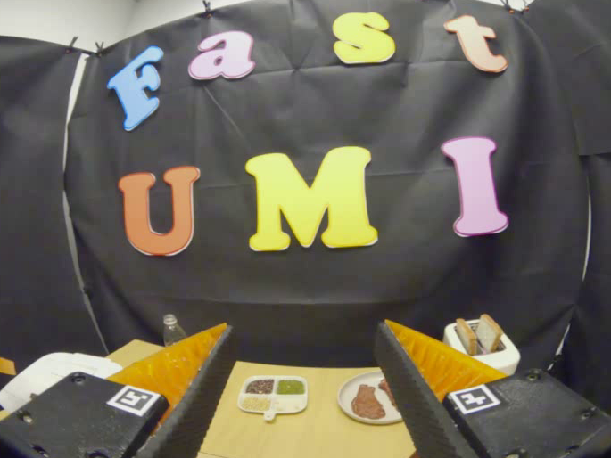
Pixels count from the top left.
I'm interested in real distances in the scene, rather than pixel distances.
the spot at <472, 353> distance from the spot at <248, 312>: 63.5 centimetres
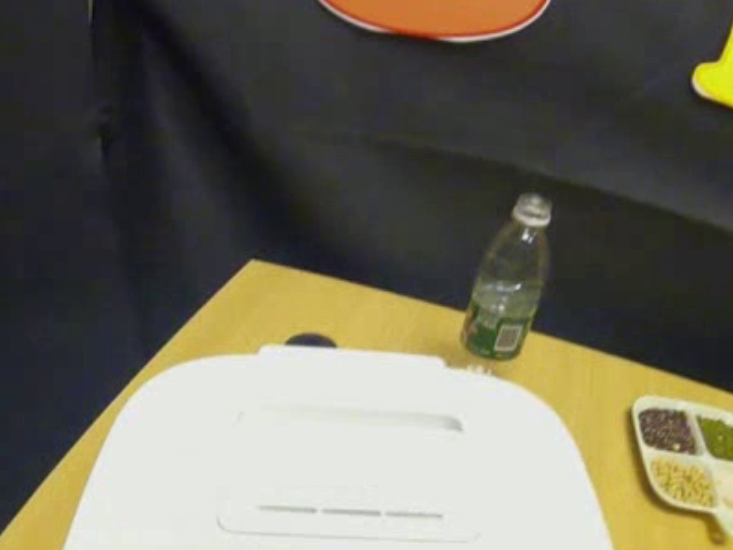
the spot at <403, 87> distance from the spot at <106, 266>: 49.7 centimetres
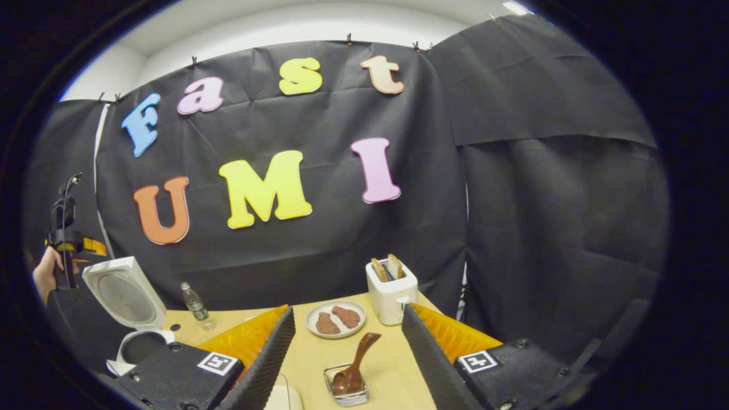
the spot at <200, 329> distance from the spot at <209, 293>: 23.4 centimetres
